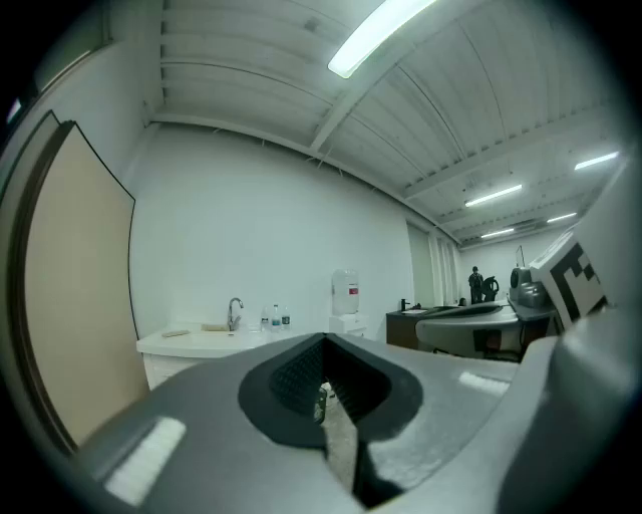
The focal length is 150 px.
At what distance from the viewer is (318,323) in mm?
1437

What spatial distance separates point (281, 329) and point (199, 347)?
637 mm

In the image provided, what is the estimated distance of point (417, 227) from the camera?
3.324 metres

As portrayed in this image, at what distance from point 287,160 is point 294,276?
135.9 cm

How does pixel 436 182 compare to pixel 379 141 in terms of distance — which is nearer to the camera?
pixel 379 141

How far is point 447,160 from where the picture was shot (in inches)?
66.45

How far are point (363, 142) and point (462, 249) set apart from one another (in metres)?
5.876

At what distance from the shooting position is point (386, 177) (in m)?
2.234

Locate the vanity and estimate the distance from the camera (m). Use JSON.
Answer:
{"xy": [196, 346], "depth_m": 0.576}

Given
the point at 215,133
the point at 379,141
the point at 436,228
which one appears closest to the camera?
the point at 215,133

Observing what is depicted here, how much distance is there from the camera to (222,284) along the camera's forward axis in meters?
1.074

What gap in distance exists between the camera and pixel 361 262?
1876mm

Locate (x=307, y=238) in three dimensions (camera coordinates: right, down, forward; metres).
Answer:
(-0.157, -0.201, 1.546)

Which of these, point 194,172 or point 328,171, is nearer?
point 194,172

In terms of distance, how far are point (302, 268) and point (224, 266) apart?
2.297ft

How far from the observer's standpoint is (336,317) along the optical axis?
4.556 feet

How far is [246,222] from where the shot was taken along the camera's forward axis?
1.253m

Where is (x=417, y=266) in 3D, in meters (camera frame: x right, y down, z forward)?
(2.077, 0.189, 2.991)
